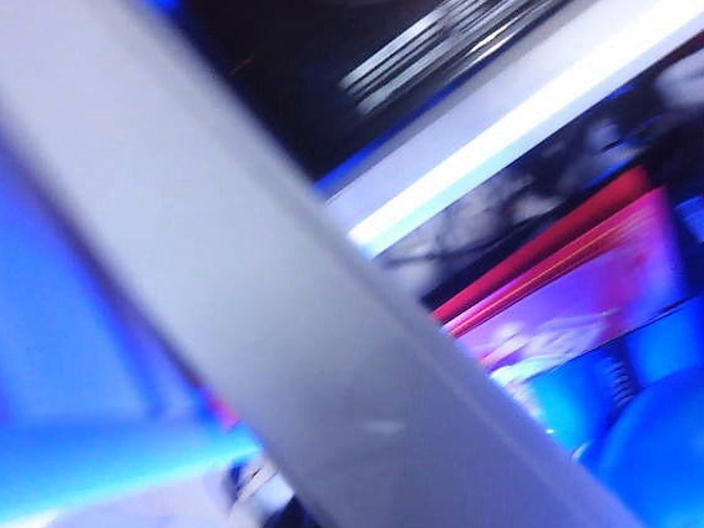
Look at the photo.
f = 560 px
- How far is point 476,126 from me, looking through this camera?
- 37.1 cm
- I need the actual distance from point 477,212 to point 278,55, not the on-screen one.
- 44.3 cm
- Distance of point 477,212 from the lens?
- 74.0 cm
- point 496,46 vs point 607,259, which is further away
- point 607,259
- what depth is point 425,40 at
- 33.8 cm
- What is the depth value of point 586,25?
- 36.2 cm
